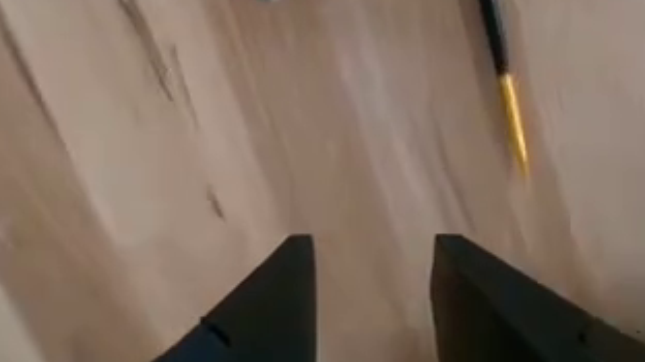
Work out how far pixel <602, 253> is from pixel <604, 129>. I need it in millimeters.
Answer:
42
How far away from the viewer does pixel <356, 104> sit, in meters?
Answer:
0.191
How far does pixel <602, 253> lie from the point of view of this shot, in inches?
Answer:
8.2
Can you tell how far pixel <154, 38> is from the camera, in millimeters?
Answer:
184
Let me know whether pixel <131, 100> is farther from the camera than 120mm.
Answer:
yep
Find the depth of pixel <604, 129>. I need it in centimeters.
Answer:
19.2
